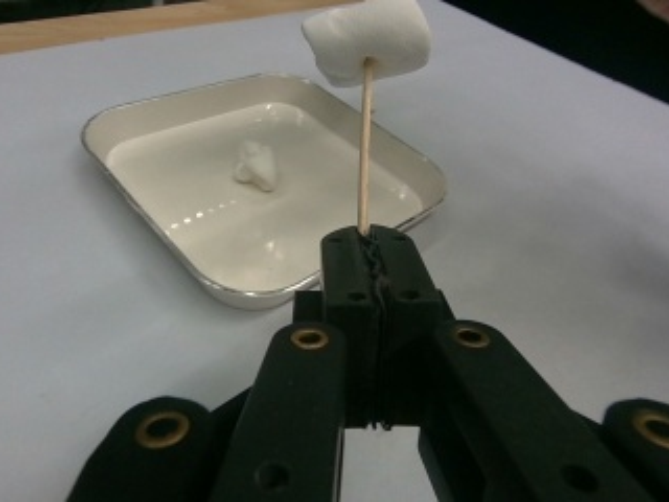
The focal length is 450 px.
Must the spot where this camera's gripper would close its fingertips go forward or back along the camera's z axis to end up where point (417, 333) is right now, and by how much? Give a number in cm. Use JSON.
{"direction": "back", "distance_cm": 3.3}

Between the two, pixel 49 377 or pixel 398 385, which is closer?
pixel 398 385

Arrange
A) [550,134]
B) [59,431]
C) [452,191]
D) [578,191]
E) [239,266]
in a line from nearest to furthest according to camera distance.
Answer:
[59,431] < [239,266] < [452,191] < [578,191] < [550,134]

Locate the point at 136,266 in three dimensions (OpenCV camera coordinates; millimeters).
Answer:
(-85, 7, 192)

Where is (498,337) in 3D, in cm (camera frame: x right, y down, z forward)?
(2.6, 1.4, 7.4)

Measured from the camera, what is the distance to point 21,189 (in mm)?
209

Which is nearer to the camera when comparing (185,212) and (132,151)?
(185,212)

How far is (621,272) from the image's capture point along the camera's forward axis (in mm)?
254

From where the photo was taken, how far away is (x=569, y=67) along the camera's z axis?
1.554ft

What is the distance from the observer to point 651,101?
450 mm

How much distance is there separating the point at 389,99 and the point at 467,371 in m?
0.309

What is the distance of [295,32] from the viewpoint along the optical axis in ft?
1.313

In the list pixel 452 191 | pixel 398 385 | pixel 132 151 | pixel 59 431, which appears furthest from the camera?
pixel 452 191

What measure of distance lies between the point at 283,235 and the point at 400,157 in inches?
3.57

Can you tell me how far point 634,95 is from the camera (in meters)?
0.455

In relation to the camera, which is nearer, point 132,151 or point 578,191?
point 132,151

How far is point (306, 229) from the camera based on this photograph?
0.226 meters

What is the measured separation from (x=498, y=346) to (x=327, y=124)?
0.796 feet

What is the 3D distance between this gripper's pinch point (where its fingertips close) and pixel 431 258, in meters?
0.126

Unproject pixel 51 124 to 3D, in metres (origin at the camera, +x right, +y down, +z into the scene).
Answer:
(-0.159, -0.071, 0.247)

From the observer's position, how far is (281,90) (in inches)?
11.77

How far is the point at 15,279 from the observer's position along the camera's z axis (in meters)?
0.175

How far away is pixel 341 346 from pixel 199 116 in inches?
9.33

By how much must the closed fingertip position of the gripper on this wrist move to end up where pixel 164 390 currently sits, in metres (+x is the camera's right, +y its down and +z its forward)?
(-0.067, 0.043, 0.045)

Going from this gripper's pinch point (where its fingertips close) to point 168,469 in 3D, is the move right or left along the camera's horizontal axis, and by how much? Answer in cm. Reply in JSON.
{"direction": "left", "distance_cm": 2.5}

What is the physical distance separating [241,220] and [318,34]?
0.095 m

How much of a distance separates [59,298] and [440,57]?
1.247 feet
